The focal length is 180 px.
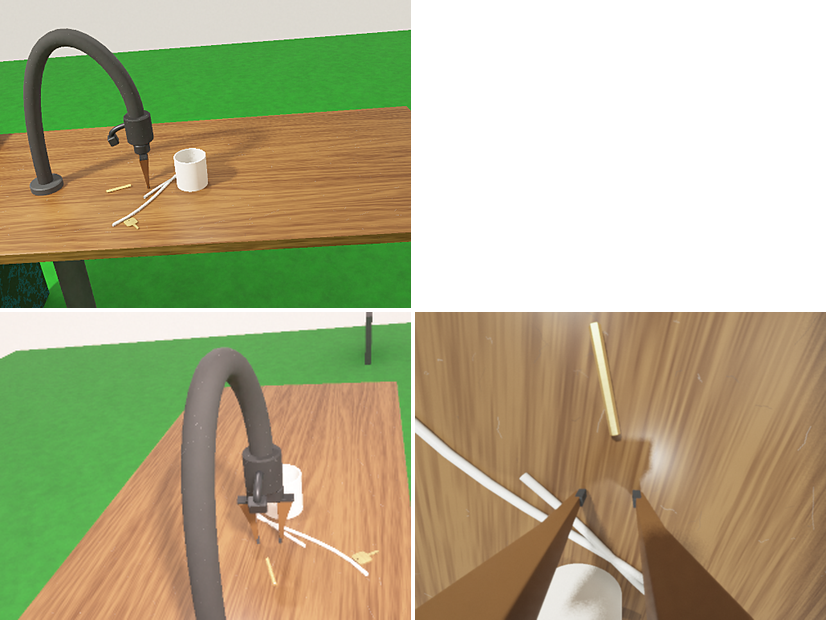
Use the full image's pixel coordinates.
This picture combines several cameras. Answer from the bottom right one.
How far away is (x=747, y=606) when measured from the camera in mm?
188

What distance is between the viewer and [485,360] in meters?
0.117

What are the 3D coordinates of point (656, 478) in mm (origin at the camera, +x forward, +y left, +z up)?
(142, -29, -10)

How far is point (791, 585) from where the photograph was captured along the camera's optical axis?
178 millimetres

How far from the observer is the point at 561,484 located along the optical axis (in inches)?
5.68

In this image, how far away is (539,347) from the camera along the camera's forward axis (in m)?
0.114

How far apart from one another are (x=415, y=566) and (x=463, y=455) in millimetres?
138

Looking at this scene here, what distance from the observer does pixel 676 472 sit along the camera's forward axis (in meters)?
0.141

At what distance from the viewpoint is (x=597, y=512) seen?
6.00 inches

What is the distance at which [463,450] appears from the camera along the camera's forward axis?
0.446 ft

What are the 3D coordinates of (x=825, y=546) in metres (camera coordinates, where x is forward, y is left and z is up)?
(0.163, -0.189, -0.074)

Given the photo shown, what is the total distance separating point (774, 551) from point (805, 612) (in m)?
0.100

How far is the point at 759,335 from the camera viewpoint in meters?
0.111

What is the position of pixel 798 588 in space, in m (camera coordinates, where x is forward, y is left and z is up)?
(0.179, -0.181, -0.124)

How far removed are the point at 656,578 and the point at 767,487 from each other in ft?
0.455
